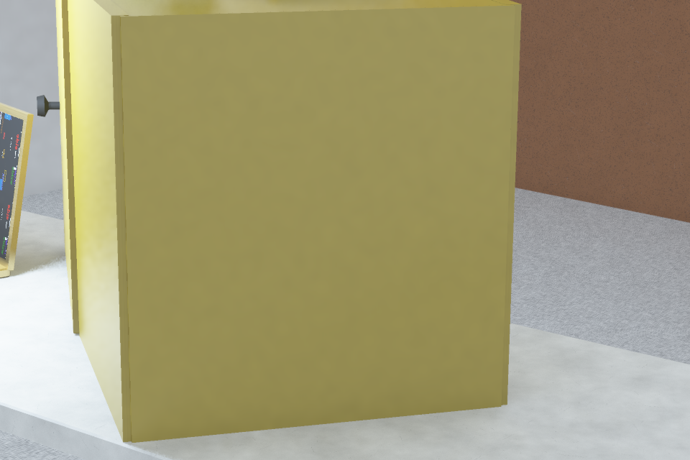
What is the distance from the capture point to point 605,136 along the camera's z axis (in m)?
5.663

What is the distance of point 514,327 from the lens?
183.5 cm

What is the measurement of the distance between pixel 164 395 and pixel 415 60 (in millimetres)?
379

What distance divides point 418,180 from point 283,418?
25.5cm

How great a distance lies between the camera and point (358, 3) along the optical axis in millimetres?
1498

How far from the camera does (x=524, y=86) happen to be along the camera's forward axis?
19.221ft

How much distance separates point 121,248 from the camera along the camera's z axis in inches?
57.26

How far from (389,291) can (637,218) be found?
4121 millimetres

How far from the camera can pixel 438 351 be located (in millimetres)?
1562

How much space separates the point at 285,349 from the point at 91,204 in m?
0.255

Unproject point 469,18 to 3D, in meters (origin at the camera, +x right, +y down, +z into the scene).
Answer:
(0.113, -0.191, 1.488)

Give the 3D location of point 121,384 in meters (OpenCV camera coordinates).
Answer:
(-0.203, 0.140, 1.488)

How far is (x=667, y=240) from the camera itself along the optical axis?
17.311ft

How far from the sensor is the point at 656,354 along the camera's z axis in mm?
4192

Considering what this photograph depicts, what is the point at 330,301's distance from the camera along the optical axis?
151.9 cm

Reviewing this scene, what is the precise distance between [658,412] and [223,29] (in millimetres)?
560

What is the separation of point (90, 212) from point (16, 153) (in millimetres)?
405

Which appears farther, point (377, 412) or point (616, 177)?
point (616, 177)

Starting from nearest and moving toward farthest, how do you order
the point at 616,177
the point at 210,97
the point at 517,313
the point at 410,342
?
the point at 210,97 < the point at 410,342 < the point at 517,313 < the point at 616,177

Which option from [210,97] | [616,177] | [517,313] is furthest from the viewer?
[616,177]

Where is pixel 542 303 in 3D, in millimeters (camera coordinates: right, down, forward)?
(553, 206, 4607)

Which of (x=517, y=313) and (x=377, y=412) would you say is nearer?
(x=377, y=412)

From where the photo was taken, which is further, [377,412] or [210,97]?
[377,412]
